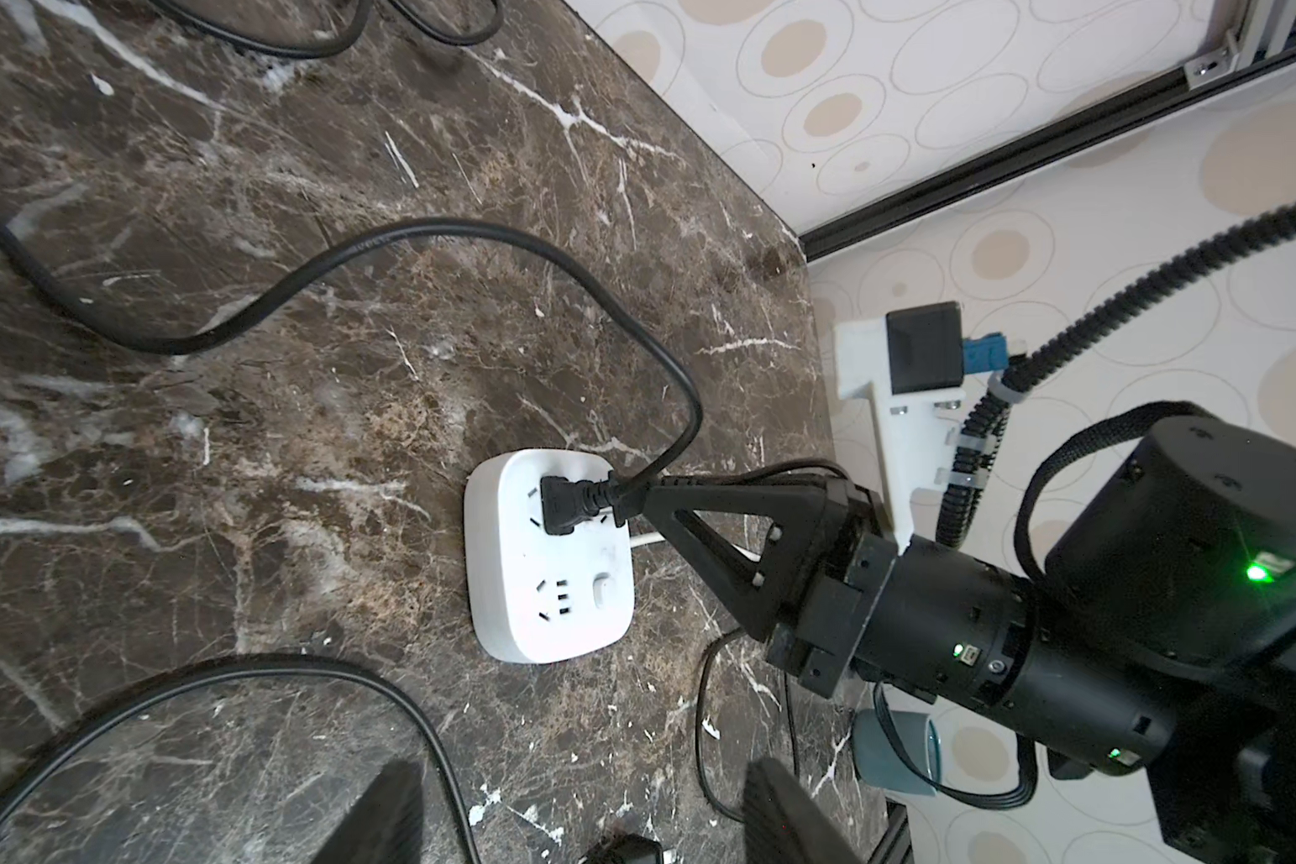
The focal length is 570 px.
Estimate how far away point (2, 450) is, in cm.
16.0
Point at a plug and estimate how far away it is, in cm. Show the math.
Location: (627, 861)
Edges: (586, 862), (663, 857)
Span in pixels = √((663 - 586)² + (862 - 857)²) = 77 px
Physical span ≈ 4.2 cm
Depth = focal length · physical span / span in pixels = 570 · 4.2 / 77 = 31.1 cm
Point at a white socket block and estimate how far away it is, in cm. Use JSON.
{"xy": [549, 585], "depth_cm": 27.1}
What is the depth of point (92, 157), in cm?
18.6
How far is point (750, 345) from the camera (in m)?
0.58
